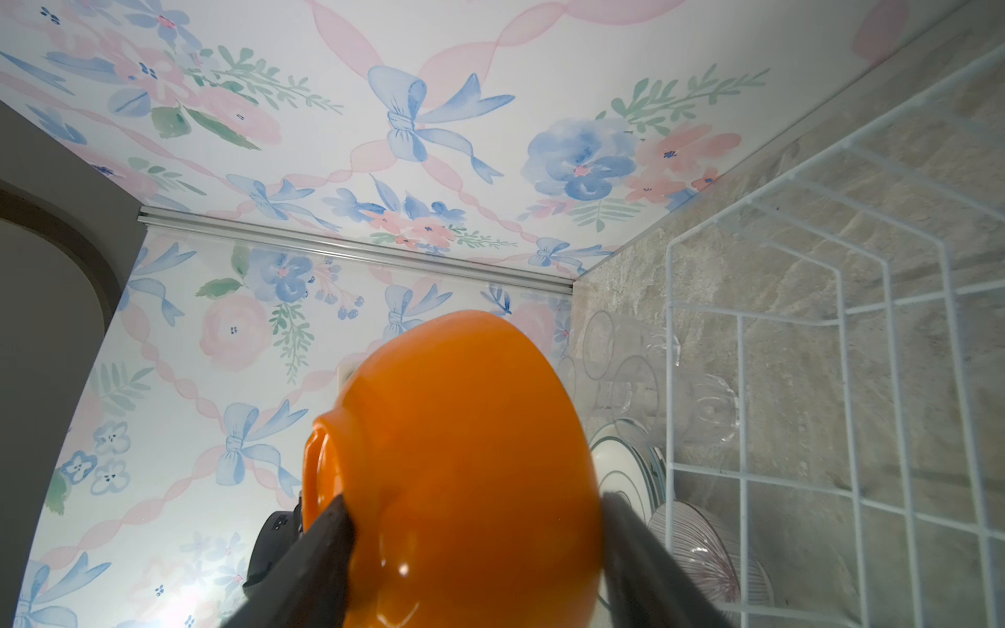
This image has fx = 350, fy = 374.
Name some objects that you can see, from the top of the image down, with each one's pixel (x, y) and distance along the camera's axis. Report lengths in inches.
- clear drinking glass: [610, 339]; 23.2 in
- black plastic object: [281, 529]; 10.5 in

